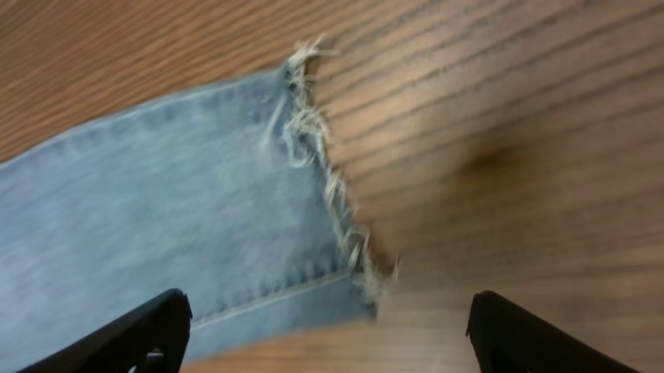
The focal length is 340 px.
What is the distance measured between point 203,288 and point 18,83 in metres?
0.18

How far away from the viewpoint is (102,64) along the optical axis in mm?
192

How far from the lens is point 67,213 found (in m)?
0.22

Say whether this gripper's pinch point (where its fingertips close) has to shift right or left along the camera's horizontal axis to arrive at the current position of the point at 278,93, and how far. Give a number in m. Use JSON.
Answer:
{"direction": "left", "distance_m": 0.024}

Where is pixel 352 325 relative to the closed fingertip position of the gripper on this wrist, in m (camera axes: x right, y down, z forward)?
(0.012, 0.036, 0.074)

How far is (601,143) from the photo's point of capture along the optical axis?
0.408 ft

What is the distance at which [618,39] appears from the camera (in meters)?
0.12

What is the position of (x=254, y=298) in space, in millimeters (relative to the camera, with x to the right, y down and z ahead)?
(-41, 63, 185)

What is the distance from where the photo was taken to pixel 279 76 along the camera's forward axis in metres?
0.16

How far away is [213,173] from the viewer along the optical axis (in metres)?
0.18

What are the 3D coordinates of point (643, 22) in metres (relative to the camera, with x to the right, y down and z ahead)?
(0.108, -0.056, 0.115)

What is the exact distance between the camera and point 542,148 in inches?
5.14

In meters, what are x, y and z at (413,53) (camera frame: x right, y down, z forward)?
(0.035, -0.055, 0.139)

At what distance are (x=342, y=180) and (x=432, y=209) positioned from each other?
0.04 metres

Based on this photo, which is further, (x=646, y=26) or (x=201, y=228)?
(x=201, y=228)

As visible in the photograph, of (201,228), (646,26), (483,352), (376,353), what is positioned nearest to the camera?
(483,352)

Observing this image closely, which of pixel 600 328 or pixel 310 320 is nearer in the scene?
pixel 600 328

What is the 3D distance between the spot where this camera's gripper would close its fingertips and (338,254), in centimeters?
7.0

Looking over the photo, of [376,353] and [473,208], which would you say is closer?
[473,208]

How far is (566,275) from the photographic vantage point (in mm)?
135

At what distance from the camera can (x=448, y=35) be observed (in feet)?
0.44

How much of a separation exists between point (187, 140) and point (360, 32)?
106 mm

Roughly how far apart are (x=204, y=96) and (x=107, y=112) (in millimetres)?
70

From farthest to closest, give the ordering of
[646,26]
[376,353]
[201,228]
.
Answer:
[201,228] → [376,353] → [646,26]

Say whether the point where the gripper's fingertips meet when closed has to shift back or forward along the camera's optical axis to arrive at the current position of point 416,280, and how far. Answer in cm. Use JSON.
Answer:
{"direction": "forward", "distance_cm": 6.0}

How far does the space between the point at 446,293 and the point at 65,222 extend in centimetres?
24.1

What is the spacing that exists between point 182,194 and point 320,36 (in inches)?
4.45
